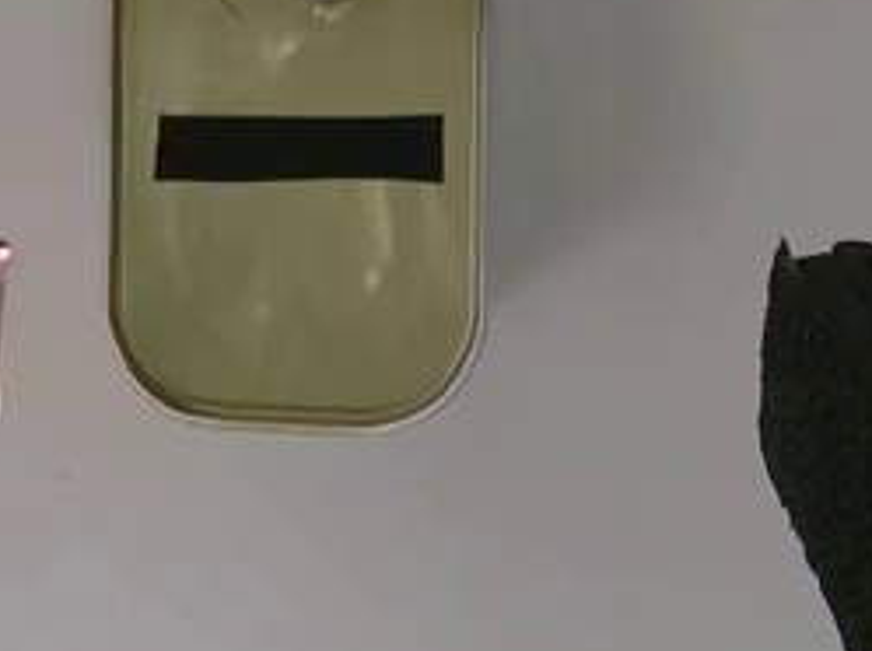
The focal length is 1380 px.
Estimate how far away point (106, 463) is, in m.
0.258
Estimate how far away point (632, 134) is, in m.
0.246
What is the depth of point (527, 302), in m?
0.249
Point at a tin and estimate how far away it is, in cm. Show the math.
Location: (302, 78)
Endpoints: (113, 85), (481, 85)
Apparent span = 481 − 113 = 368 px
Physical span ≈ 5.5 cm
Depth = focal length × physical span / apparent span = 1380 × 5.5 / 368 = 20.6 cm
